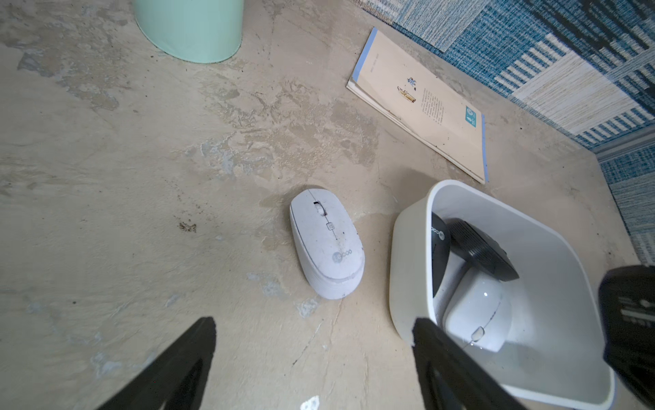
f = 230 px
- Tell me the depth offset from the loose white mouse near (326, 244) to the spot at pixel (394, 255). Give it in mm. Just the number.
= 38
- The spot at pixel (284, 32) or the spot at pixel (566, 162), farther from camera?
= spot at pixel (566, 162)
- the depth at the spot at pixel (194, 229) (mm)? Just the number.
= 190
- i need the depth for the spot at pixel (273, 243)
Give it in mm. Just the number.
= 210
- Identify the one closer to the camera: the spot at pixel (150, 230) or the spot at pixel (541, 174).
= spot at pixel (150, 230)
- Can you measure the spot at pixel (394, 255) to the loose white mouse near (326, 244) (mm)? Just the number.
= 83
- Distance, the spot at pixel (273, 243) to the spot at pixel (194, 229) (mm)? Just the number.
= 66
